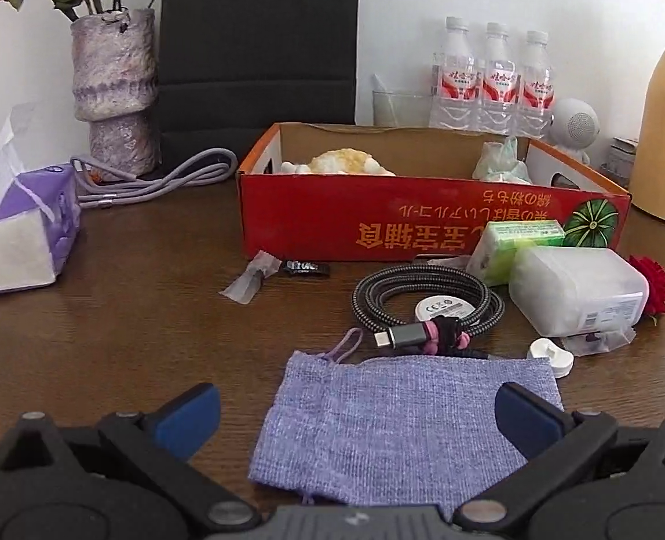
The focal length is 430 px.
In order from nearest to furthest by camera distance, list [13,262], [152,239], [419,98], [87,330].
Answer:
[87,330] < [13,262] < [152,239] < [419,98]

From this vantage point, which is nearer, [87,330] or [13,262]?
[87,330]

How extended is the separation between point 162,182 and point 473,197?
1.164ft

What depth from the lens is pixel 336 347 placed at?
9.17 inches

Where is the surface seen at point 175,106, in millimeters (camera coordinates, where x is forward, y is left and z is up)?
(505, 204, 209)

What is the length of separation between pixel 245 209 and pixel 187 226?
4.38 inches

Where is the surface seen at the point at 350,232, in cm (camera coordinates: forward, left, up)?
(32.6, -1.4, 2.9)

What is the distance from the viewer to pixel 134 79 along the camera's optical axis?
0.49 metres

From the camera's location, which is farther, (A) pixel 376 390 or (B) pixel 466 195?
(B) pixel 466 195

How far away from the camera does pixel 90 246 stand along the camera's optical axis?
0.36 m

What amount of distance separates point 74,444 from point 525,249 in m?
0.28

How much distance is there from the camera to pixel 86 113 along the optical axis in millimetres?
490

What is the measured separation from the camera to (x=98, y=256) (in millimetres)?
346

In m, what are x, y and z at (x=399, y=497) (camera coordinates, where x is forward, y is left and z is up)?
(0.150, -0.025, -0.088)

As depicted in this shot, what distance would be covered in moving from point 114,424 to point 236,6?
1.693 ft

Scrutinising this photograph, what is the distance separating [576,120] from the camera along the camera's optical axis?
54.4cm

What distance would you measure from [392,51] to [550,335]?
488mm

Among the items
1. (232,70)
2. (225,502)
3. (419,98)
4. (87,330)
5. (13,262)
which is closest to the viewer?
(225,502)

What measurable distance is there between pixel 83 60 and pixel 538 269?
57.8 cm

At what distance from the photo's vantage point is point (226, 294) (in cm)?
29.3

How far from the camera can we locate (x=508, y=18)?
0.54 m

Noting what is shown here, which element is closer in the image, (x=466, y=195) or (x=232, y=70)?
(x=466, y=195)

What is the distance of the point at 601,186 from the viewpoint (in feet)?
1.15
